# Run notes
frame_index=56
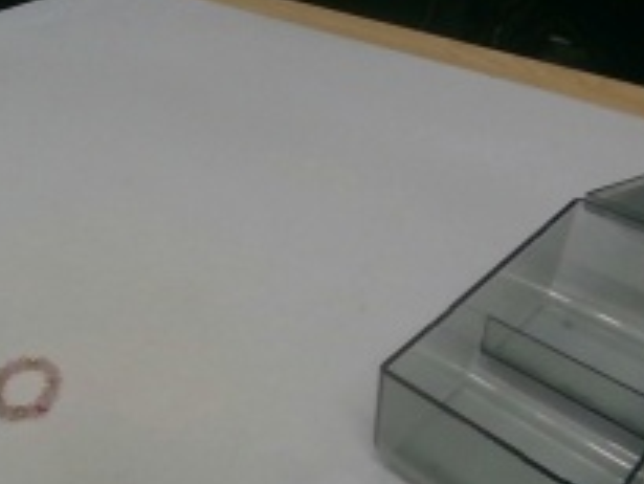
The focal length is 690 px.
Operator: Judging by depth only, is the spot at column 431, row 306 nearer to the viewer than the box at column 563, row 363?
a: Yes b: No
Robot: b: No
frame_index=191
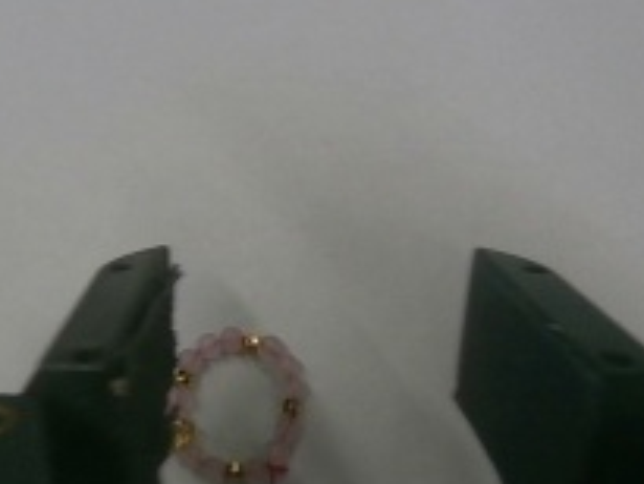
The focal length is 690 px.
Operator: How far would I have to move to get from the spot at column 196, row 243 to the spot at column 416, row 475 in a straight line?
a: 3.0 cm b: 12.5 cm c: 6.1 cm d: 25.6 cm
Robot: c: 6.1 cm
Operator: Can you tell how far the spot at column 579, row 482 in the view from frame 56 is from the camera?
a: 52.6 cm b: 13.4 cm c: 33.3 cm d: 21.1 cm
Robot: d: 21.1 cm
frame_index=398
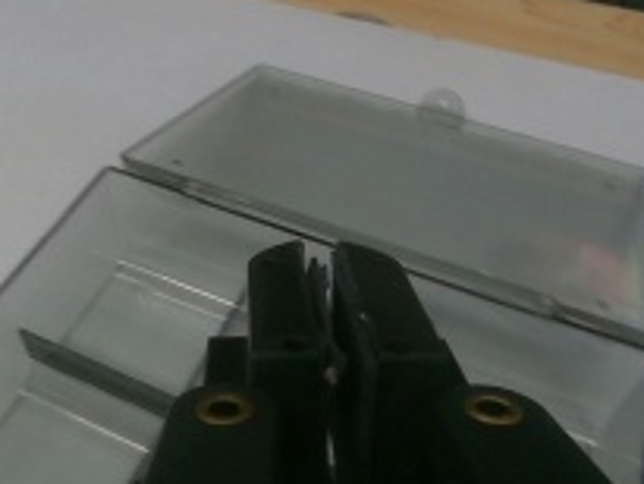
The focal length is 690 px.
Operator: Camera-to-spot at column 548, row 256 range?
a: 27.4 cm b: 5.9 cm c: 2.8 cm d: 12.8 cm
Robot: a: 27.4 cm
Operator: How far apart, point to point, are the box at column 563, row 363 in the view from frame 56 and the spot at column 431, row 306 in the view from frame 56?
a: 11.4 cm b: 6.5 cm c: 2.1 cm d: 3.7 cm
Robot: b: 6.5 cm
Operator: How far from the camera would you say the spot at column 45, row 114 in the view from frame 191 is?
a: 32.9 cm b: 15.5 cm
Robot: b: 15.5 cm
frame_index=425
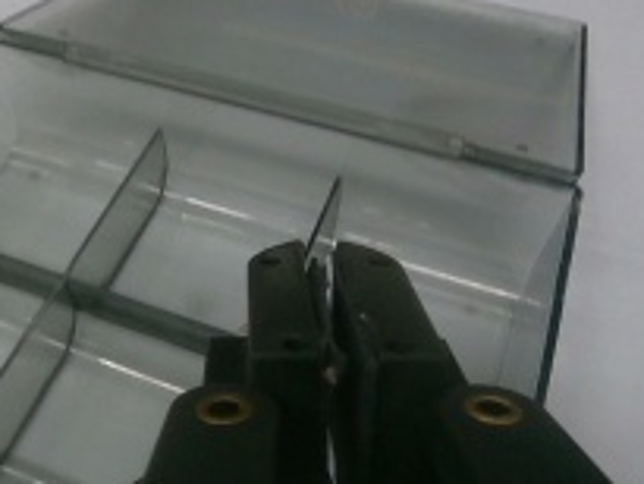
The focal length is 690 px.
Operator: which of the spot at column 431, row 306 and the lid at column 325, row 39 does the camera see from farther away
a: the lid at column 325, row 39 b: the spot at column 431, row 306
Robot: a: the lid at column 325, row 39
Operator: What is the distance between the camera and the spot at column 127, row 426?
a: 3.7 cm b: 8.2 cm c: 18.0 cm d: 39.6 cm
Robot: c: 18.0 cm
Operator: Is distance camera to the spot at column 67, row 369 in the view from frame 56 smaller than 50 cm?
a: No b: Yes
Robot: b: Yes
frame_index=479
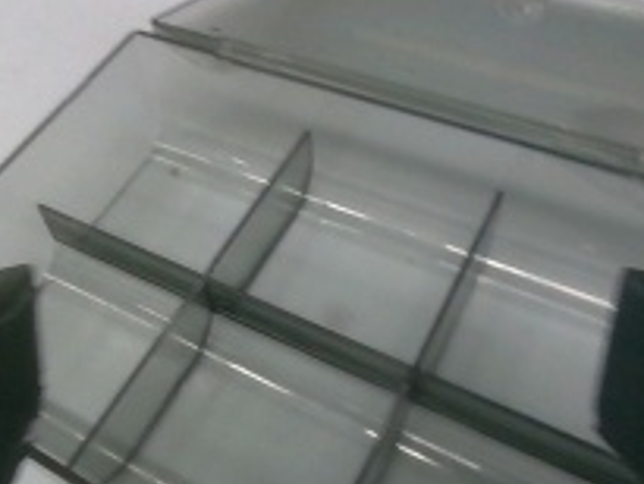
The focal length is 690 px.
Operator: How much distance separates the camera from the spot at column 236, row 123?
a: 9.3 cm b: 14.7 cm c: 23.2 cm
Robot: c: 23.2 cm
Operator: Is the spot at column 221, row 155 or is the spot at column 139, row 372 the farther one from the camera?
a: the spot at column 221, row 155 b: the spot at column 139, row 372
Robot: a: the spot at column 221, row 155
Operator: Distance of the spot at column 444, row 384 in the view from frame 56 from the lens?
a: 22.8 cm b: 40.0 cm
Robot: a: 22.8 cm
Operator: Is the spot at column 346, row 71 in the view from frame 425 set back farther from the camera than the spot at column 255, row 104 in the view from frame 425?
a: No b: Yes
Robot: b: Yes
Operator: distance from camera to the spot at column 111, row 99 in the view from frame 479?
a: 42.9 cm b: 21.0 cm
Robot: b: 21.0 cm
